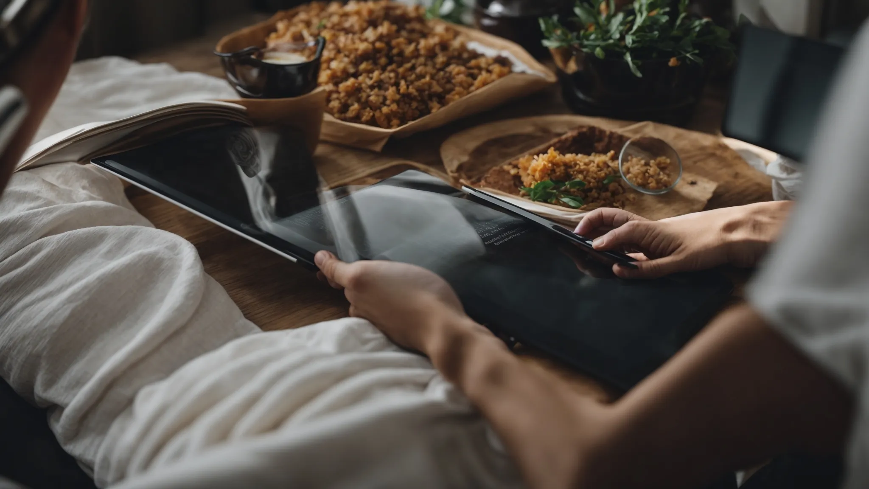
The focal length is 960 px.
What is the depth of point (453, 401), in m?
0.587
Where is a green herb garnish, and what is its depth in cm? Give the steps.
Position in the image: (556, 192)
Endpoints: (520, 189), (581, 198)
Span in the image = sqrt((581 - 520)^2 + (198 - 189)^2) = 62 px
Real span: about 5.1 cm
Depth = focal length * real span / span in the image = 960 * 5.1 / 62 = 79.0 cm
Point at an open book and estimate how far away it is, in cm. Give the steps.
Position in the image: (130, 131)
Endpoints: (15, 168), (242, 105)
Span in the image = sqrt((242 - 15)^2 + (168 - 105)^2) = 236 px
Real span: about 19.5 cm
Depth = focal length * real span / span in the image = 960 * 19.5 / 236 = 79.3 cm
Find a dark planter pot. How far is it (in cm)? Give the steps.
Position in the image: (634, 91)
Endpoints: (562, 85), (699, 92)
Span in the image = sqrt((699 - 562)^2 + (92 - 85)^2) = 137 px
Real span: about 13.5 cm
Depth = focal length * real span / span in the image = 960 * 13.5 / 137 = 94.6 cm
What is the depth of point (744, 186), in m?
0.853
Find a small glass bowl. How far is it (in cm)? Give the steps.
Position in the image: (272, 73)
Endpoints: (226, 74), (319, 70)
Span in the image = sqrt((319 - 226)^2 + (74 - 70)^2) = 93 px
Real span: about 8.6 cm
Depth = focal length * real span / span in the image = 960 * 8.6 / 93 = 88.8 cm
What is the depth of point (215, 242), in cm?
79.0
